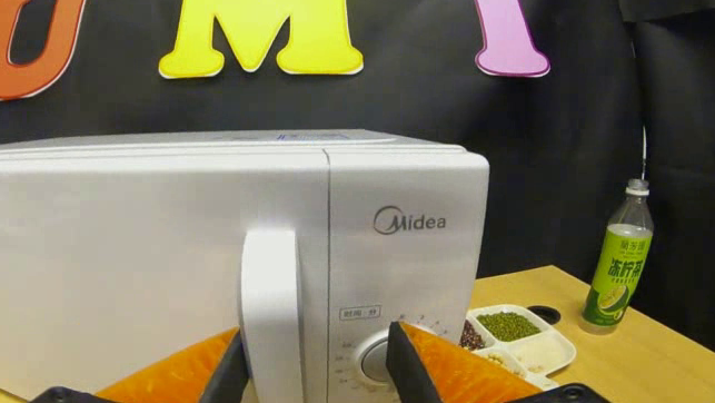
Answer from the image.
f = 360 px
Input: which one closer to camera, the microwave oven at pixel [185, 274] or the bottle at pixel [618, 263]?
A. the bottle
B. the microwave oven
Output: B.
Input: What's the straight distance from the microwave oven at pixel [185, 274] over to the spot at pixel [180, 386]?
A. 5 cm
B. 18 cm
C. 10 cm
D. 3 cm
Output: A.
Input: Tell me the distance from the viewpoint to the spot at pixel [502, 357].
A. 21 cm
B. 29 cm
Output: B.
